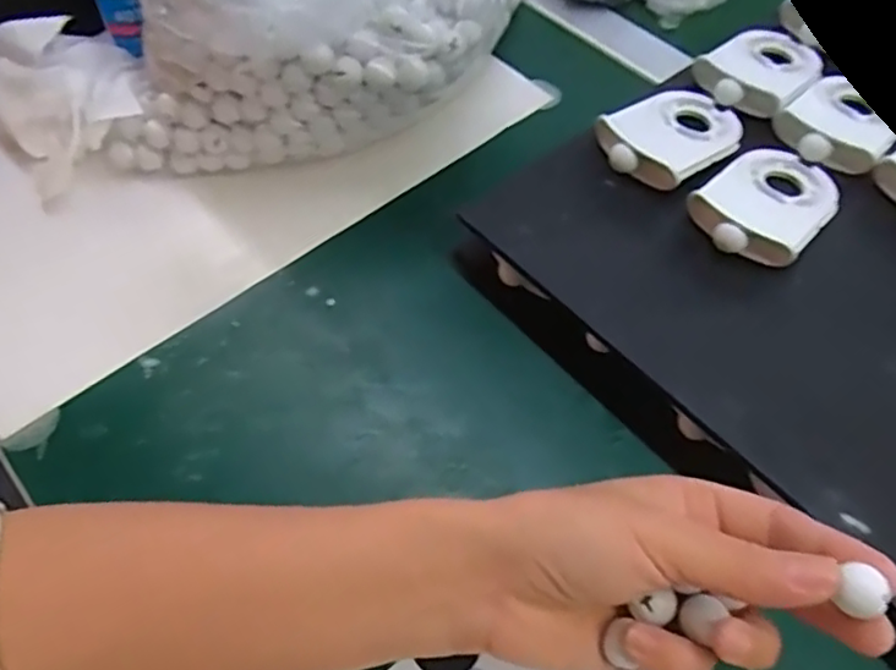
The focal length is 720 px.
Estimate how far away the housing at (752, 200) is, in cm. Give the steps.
Opposite edges: (721, 250), (817, 166)
Real size ≈ 6.7 cm
Size in the image = sqrt((817 - 721)^2 + (250 - 166)^2) = 128 px
Distance = focal length * real size / size in the image = 720 * 6.7 / 128 = 37.7 cm
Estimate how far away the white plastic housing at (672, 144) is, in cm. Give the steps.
Opposite edges: (594, 132), (743, 132)
Real size ≈ 8.4 cm
Size in the image = 743 - 594 = 149 px
Distance = focal length * real size / size in the image = 720 * 8.4 / 149 = 40.6 cm
